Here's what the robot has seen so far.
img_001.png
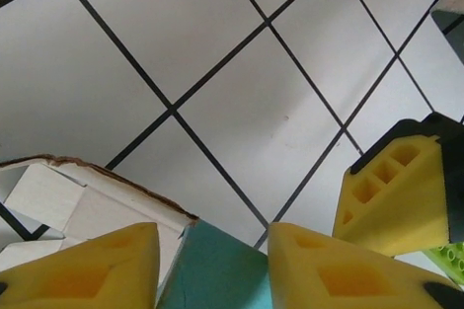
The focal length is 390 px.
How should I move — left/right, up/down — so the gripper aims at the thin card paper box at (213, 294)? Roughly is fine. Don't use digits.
Zero centimetres to the right, one centimetre down.
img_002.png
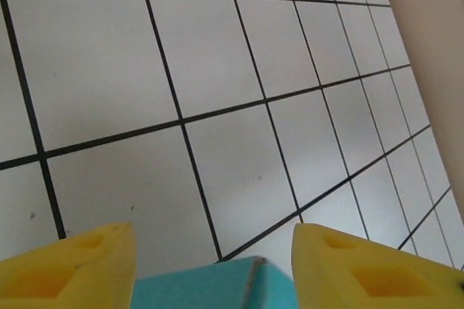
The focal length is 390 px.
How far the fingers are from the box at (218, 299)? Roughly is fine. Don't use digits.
Three centimetres.
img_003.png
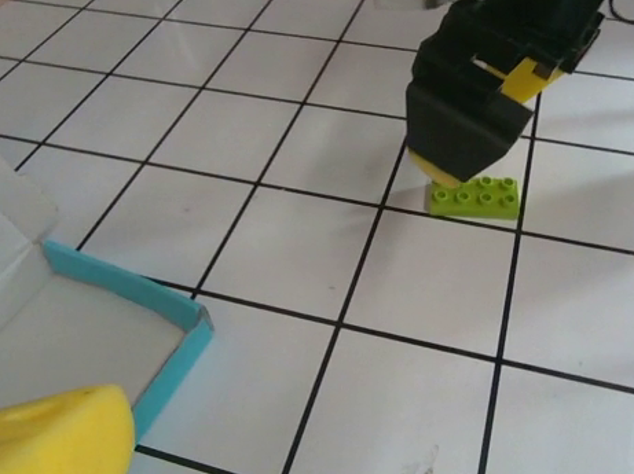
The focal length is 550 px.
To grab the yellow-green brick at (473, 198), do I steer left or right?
Right.
